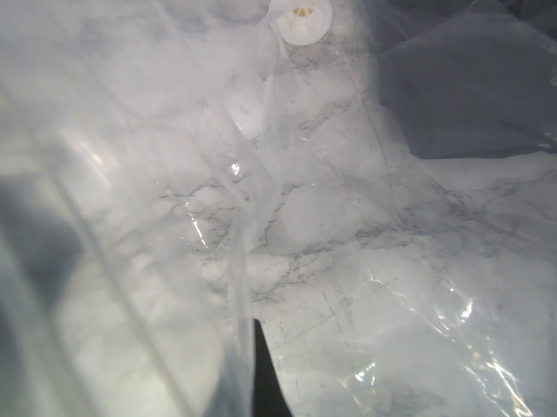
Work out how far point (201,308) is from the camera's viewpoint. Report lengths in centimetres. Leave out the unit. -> 17.4
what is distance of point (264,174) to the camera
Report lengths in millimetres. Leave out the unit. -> 193
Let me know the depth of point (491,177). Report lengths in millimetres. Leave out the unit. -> 218
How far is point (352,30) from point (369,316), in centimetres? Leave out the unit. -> 22.9
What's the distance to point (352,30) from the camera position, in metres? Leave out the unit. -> 0.219
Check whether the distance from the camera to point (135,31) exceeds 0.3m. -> No.
